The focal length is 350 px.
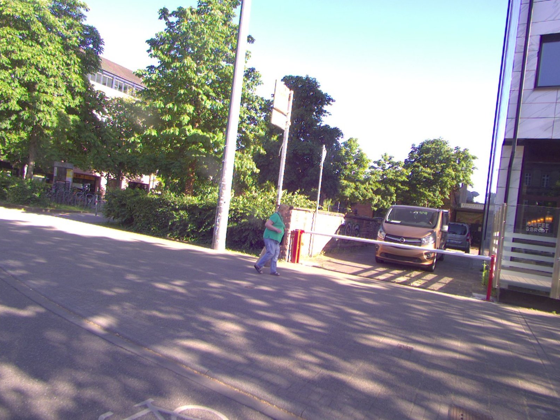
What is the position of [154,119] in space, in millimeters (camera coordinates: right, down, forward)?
(-4990, -3472, 14125)

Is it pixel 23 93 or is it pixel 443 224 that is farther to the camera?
pixel 23 93

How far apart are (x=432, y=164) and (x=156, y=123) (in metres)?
31.6

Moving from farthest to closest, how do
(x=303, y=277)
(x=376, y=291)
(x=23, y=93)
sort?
(x=23, y=93) → (x=303, y=277) → (x=376, y=291)

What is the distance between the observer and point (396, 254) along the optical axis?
33.6 feet

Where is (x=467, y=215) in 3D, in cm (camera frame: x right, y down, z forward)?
(2268, 66, 4070)

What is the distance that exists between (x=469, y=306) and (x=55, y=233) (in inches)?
460

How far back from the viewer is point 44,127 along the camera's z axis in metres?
21.9

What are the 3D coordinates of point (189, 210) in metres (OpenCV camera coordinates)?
(-3.72, 0.05, 14.40)

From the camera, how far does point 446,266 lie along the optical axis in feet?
38.7

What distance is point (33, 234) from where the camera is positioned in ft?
34.1

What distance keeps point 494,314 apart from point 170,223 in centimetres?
1043

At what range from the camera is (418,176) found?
1311 inches

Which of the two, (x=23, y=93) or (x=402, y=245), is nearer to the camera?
(x=402, y=245)

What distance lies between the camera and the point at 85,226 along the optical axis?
13.9 meters

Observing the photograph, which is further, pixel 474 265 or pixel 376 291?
pixel 474 265

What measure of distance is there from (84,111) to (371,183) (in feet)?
79.1

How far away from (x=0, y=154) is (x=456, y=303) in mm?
49446

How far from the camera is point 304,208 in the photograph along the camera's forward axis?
10641 mm

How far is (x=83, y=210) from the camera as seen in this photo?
19934 millimetres

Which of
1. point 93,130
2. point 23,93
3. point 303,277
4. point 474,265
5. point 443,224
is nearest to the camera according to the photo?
point 303,277

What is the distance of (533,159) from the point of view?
36.6ft

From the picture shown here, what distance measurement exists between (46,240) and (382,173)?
30271 millimetres
